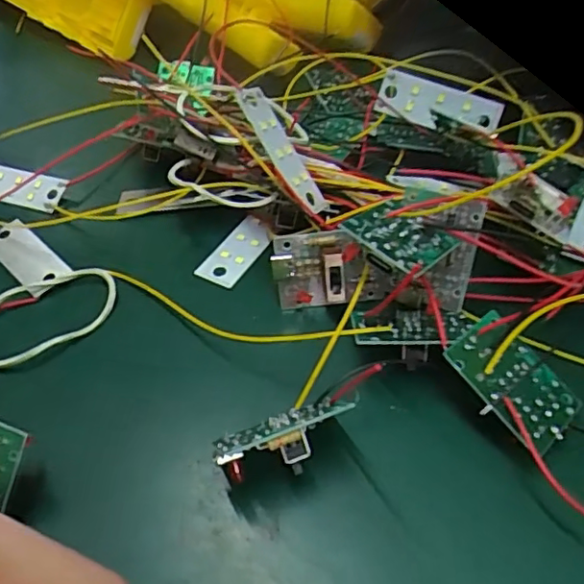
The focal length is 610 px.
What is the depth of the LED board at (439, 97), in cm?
24.2
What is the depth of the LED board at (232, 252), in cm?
22.7
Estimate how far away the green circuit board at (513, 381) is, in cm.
16.5
